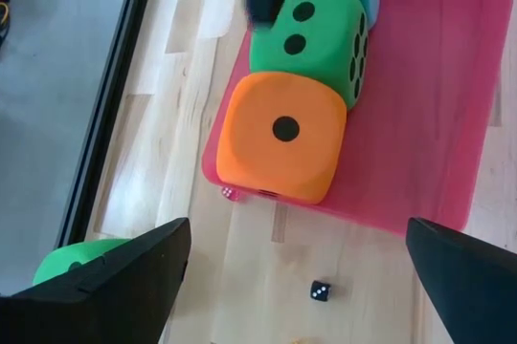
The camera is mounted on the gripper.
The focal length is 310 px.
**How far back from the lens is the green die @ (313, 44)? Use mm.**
It's roughly 218 mm from the lens.

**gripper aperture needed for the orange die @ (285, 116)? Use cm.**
My estimate is 8.0 cm.

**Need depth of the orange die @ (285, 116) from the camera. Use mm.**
It's 205 mm away.

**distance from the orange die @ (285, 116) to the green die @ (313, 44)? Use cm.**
Somewhere around 5.8 cm.

